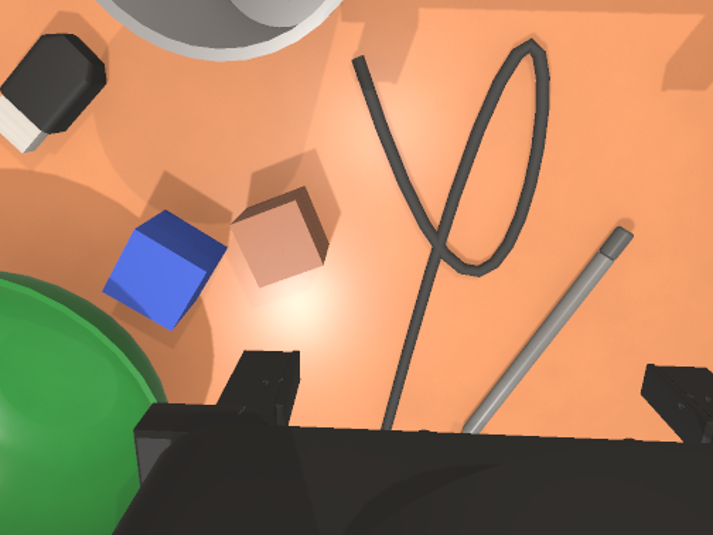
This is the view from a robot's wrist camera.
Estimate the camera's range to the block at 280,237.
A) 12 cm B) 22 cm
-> B
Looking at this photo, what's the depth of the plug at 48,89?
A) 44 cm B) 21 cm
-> B
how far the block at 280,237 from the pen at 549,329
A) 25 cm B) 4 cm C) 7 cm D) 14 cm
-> D
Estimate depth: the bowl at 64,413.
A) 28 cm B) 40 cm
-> A
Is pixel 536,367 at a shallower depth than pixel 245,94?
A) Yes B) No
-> B
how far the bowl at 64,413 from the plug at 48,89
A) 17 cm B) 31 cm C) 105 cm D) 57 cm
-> A
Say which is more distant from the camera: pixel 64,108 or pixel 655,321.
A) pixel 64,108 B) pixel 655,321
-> B
